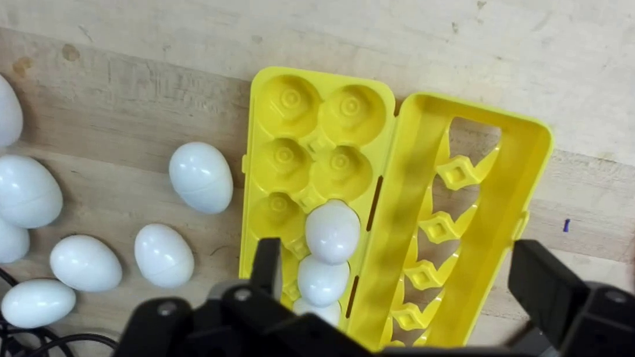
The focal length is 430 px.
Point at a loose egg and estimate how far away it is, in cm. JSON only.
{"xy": [201, 177], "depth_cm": 32.1}
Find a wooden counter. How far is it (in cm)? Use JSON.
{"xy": [134, 38], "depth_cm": 30.9}
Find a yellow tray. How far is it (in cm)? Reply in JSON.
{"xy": [290, 100], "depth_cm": 32.1}
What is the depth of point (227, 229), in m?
0.39
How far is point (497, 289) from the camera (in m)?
0.42
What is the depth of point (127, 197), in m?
0.38
